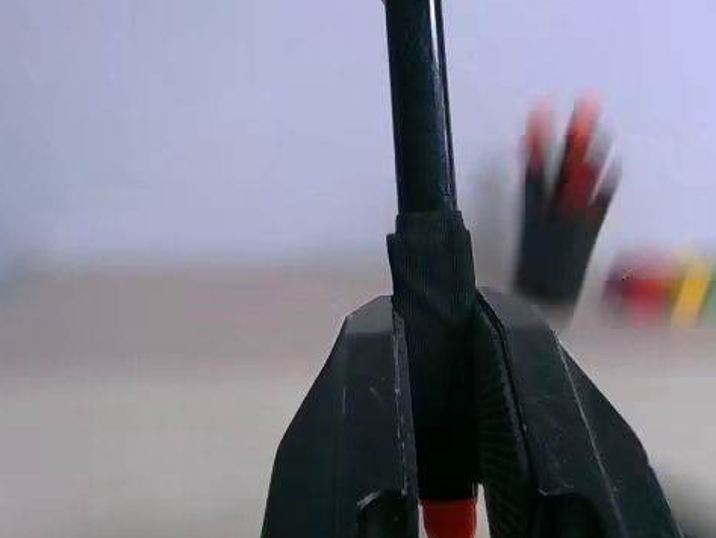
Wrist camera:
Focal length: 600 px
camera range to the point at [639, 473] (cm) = 6
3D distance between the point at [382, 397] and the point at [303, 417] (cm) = 1
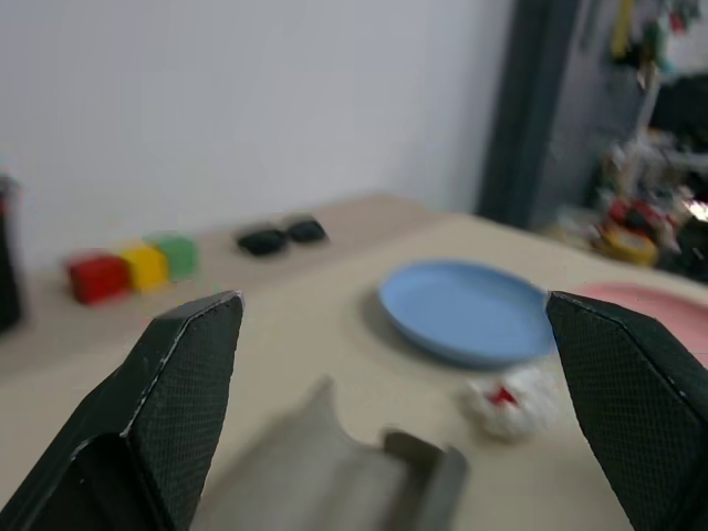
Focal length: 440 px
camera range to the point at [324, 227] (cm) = 71
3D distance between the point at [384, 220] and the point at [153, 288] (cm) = 41
